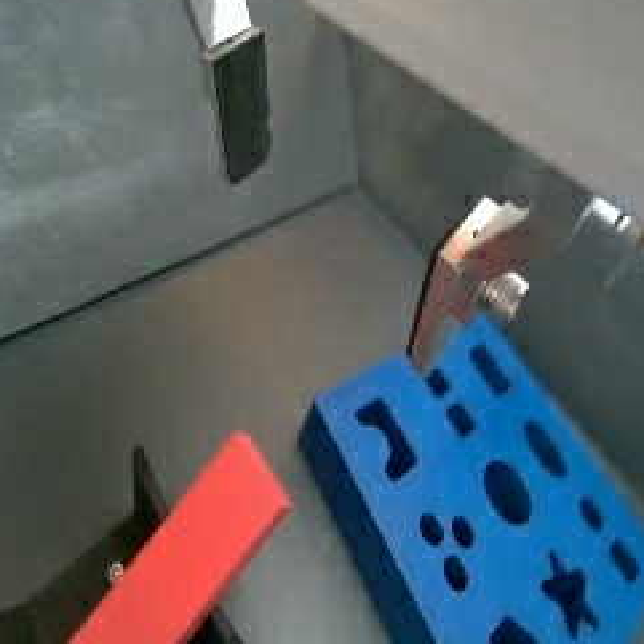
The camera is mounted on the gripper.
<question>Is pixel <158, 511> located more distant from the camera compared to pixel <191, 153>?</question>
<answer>No</answer>
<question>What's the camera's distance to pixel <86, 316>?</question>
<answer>14.2 inches or so.</answer>
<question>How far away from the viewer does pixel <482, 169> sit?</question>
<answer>The camera is 20.0 inches from pixel <482, 169>.</answer>
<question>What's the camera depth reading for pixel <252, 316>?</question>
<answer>16.5 inches.</answer>
